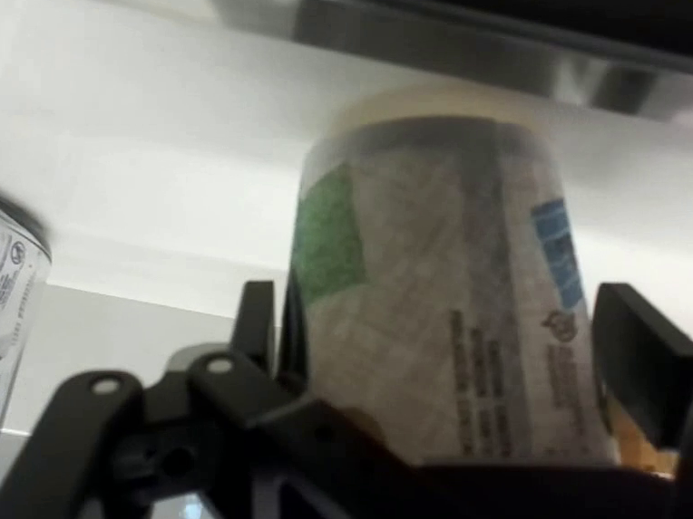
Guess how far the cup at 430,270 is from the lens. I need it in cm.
Approximately 13.4 cm
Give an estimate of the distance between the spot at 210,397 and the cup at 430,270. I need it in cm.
Approximately 5.0 cm
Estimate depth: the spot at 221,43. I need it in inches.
Approximately 5.1 in
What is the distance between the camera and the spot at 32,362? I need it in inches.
Approximately 17.3 in
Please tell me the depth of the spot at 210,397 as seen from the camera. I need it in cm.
Approximately 10.9 cm
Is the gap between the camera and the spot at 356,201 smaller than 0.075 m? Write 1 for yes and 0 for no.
0
